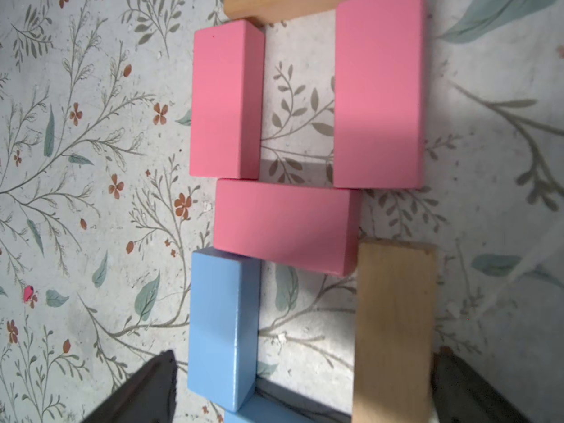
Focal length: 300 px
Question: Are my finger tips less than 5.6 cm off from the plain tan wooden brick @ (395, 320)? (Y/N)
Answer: Y

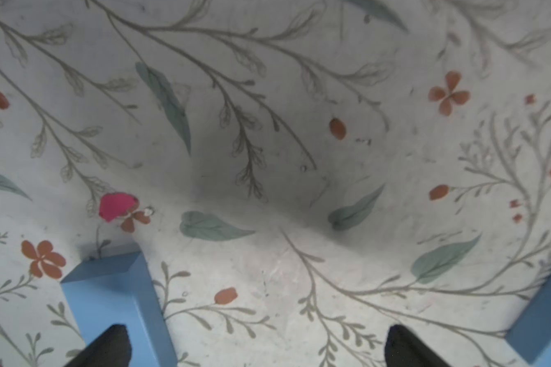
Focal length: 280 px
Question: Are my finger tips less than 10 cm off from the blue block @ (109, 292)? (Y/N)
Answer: Y

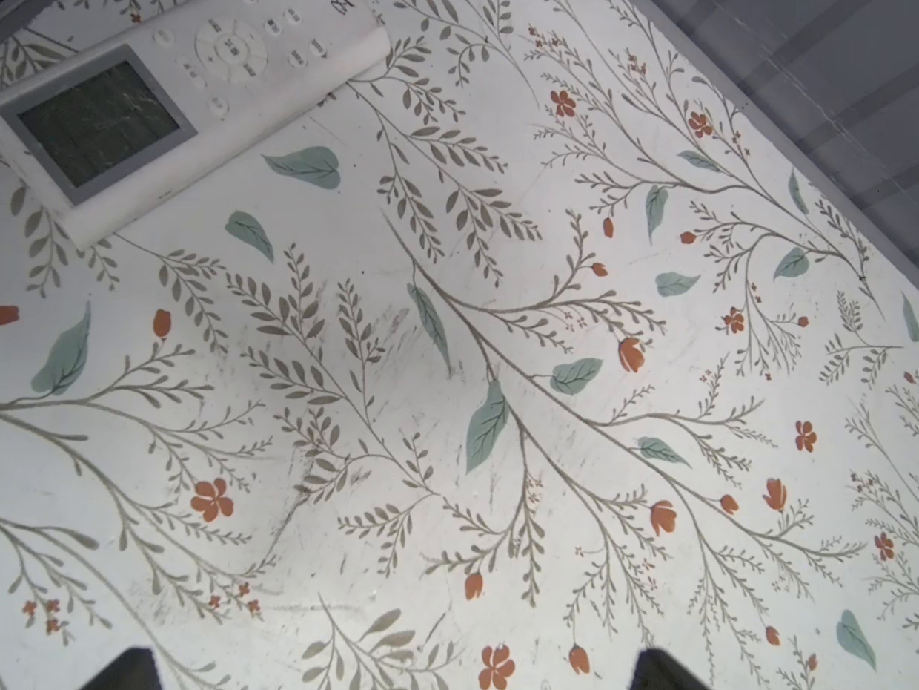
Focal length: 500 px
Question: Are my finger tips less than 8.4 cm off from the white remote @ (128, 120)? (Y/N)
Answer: N

